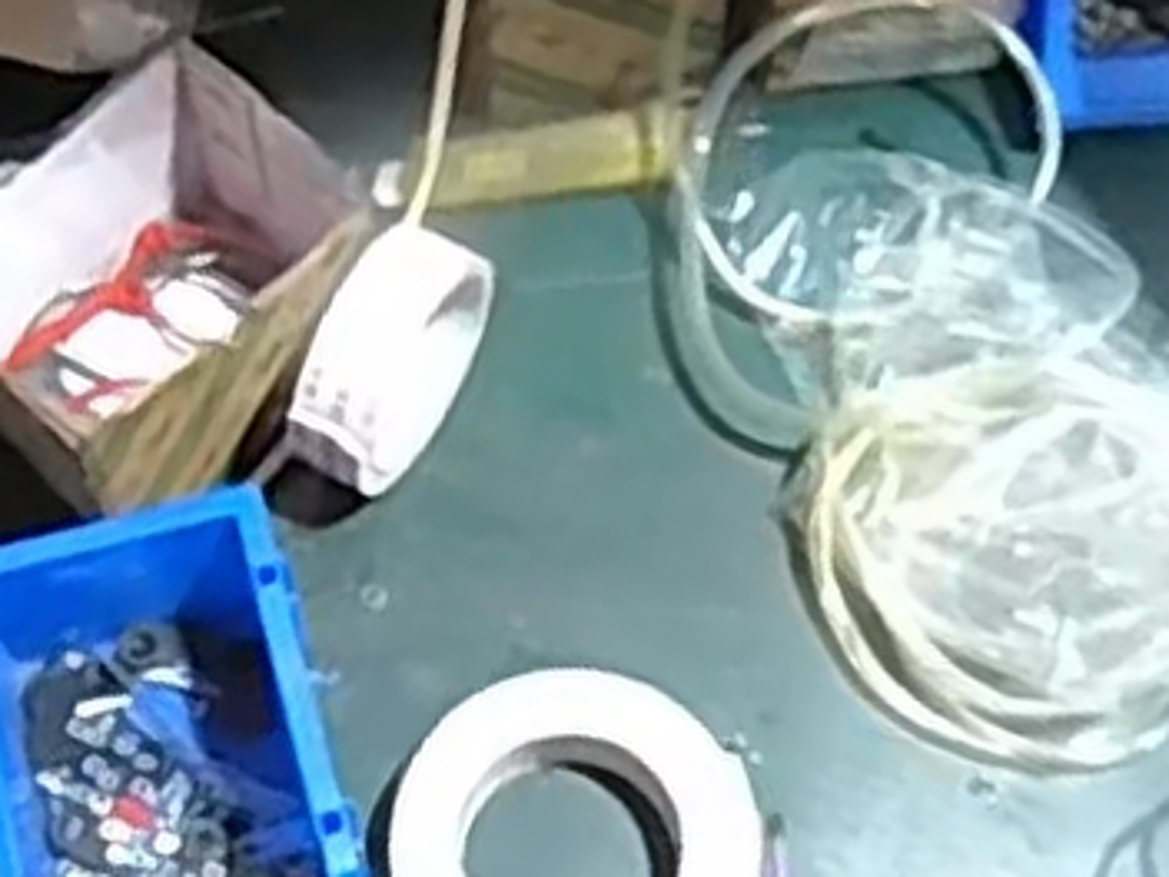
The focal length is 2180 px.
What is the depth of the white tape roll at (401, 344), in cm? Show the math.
Opposite edges: (454, 238), (331, 481)
Real span ≈ 10.1 cm
Span in pixels = √((454 - 331)² + (481 - 238)²) = 272 px
Depth = focal length × real span / span in pixels = 2180 × 10.1 / 272 = 80.9 cm
